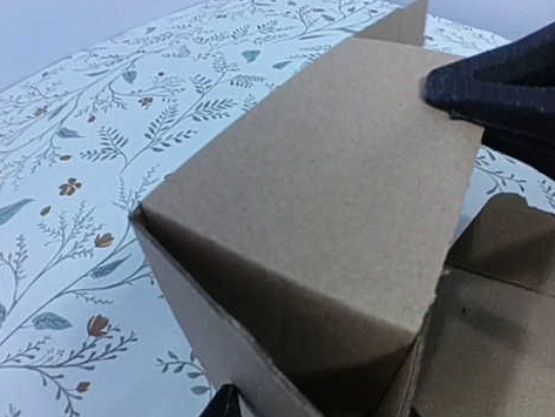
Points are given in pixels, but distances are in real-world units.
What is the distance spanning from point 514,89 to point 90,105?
32.2 cm

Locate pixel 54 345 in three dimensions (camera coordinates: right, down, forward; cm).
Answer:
(-10.4, 6.4, 15.9)

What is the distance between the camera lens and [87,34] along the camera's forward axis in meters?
0.413

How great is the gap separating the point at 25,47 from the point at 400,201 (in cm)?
44.9

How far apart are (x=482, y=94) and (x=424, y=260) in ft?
0.179

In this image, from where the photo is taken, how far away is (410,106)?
10.5cm

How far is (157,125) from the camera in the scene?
28.4cm

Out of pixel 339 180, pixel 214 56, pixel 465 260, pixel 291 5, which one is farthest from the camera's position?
pixel 291 5

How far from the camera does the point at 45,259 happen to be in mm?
196

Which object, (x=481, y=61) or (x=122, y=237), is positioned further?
(x=122, y=237)

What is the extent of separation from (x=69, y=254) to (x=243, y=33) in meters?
0.318

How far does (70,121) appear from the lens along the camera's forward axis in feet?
0.971

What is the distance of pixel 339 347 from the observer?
0.070 metres

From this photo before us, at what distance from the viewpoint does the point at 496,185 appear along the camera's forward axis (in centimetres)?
22.8

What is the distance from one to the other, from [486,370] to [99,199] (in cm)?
22.6

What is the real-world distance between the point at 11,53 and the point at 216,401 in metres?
0.437

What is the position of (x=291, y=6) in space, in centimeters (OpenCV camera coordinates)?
(1.6, -27.0, 49.0)

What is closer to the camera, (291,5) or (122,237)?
(122,237)

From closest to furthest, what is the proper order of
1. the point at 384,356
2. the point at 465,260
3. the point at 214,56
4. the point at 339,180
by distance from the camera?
the point at 384,356, the point at 339,180, the point at 465,260, the point at 214,56

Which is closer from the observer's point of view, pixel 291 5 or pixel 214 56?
pixel 214 56

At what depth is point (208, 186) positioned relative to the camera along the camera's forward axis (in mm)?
86

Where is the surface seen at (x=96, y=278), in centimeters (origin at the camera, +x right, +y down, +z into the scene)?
(-9.2, 3.6, 18.7)

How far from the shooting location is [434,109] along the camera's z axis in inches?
4.09
